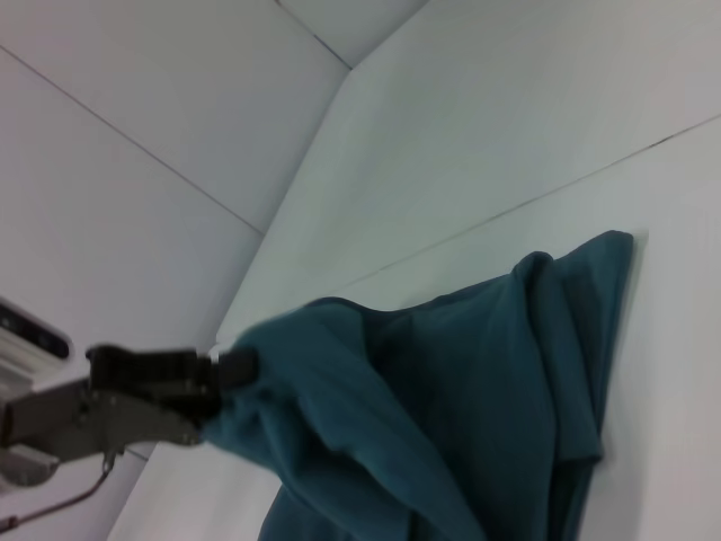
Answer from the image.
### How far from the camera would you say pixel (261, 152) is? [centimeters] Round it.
113 cm

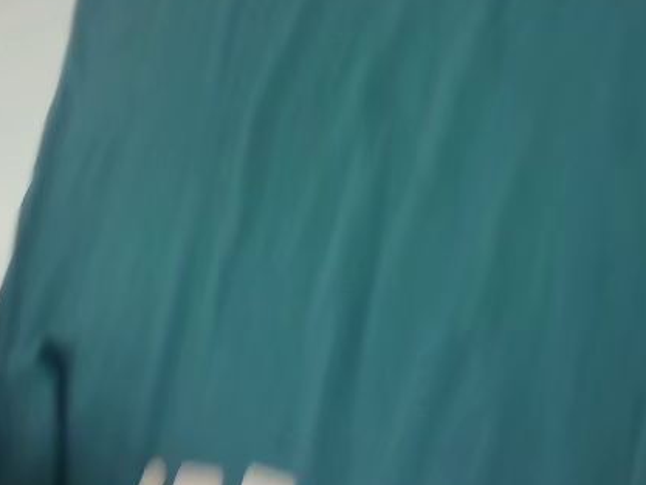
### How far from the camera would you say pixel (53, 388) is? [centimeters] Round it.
47 cm

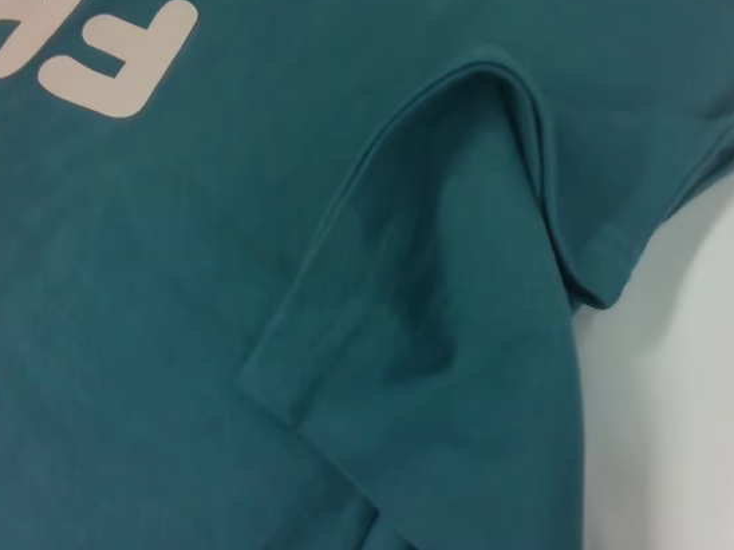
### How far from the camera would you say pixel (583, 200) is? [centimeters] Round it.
24 cm

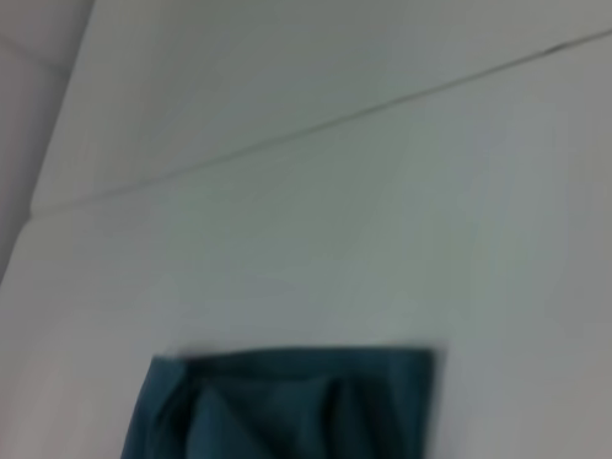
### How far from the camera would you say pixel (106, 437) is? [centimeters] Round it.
60 cm

